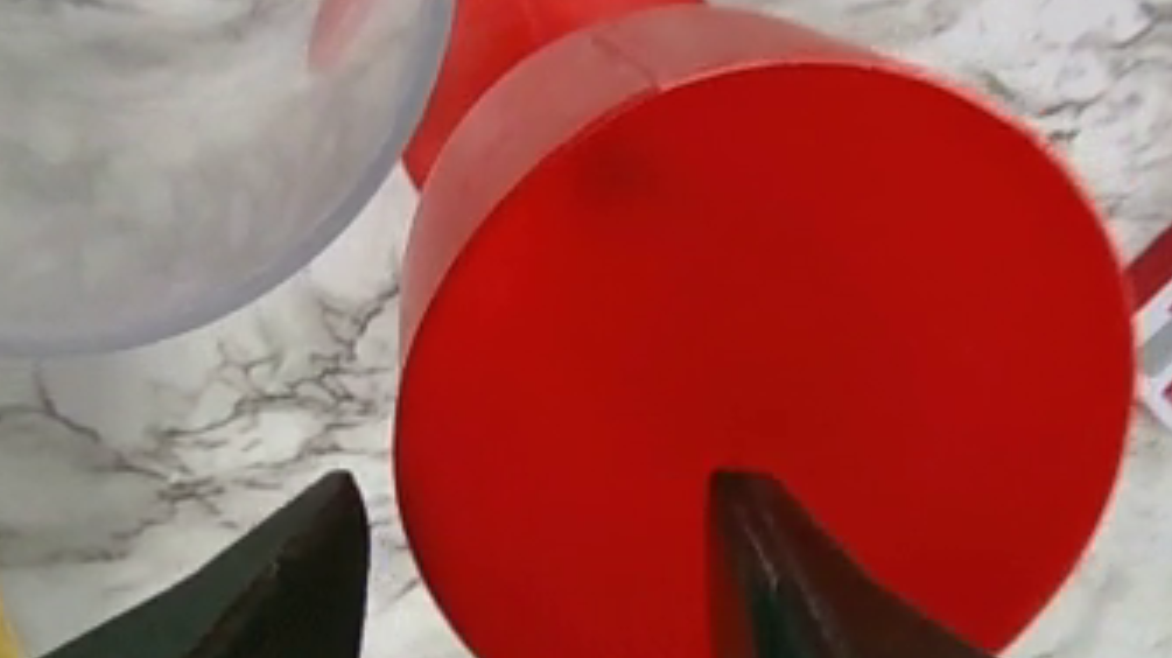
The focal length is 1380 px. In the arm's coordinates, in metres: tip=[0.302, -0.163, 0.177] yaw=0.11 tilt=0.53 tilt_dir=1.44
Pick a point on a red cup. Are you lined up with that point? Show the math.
Red cup: pixel (718, 239)
Going straight down, the gripper lands at: (537, 500)
Offset right in the image ≈ 0.019 m
Offset up in the image ≈ 0.029 m
Image right, in the arm's axes = (cos(yaw), sin(yaw)) = (cos(0.11), sin(0.11)) = (0.994, 0.110)
Image up, in the arm's axes = (-sin(yaw), cos(yaw)) = (-0.110, 0.994)
Move = offset right * image right + offset up * image up = 0.019 * (0.994, 0.110) + 0.029 * (-0.110, 0.994) = (0.016, 0.031) m
New position = tip + move = (0.302, -0.163) + (0.016, 0.031) = (0.318, -0.132) m
Distance to move = sqrt(0.016^2 + 0.031^2) = 0.035 m
Lined up (within 0.02 m)? 0.035 >= 0.02, so no
